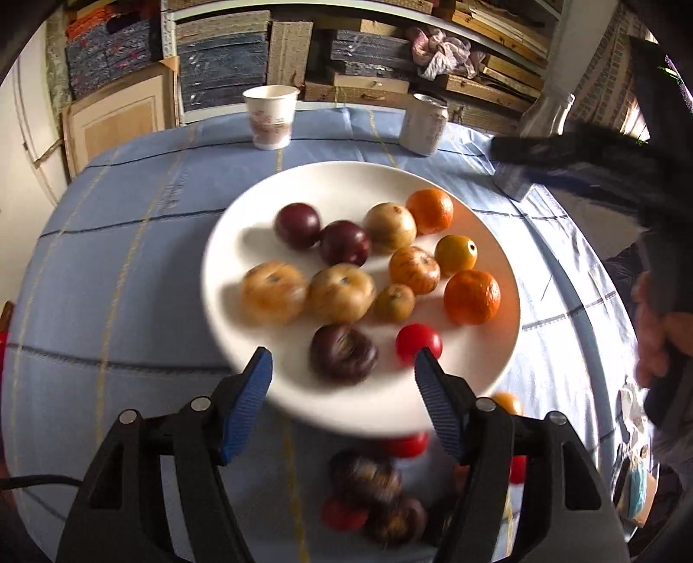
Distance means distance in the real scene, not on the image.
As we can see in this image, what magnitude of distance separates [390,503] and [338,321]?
0.116 metres

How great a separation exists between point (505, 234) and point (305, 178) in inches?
9.97

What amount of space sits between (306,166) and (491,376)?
0.245 metres

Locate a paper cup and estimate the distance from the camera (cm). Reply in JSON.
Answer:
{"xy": [271, 117], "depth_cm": 28.5}

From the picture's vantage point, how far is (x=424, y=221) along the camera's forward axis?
22.8 cm

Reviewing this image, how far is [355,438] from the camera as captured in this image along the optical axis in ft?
0.501

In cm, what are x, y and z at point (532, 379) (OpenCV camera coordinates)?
(17.4, 8.6, 18.8)

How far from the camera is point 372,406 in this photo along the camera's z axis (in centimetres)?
14.8

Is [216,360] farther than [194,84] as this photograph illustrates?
No

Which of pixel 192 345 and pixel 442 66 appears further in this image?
pixel 442 66

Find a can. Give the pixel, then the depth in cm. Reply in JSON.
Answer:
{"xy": [423, 130], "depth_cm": 33.1}

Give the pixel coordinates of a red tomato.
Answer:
[418,344]

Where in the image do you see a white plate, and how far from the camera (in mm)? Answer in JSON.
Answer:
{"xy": [338, 191], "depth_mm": 260}

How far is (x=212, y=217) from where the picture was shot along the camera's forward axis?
0.243m

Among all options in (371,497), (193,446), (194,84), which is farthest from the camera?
(194,84)

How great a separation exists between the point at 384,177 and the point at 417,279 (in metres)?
0.138

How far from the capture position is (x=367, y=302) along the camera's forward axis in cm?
17.3

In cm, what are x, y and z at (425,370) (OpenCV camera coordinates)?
(3.3, 3.4, 10.0)

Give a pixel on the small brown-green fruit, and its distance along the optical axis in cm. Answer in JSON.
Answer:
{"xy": [394, 303], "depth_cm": 17.5}

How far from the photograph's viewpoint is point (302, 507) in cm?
12.3

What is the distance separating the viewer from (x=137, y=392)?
0.466ft

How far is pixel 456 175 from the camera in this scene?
0.354 meters
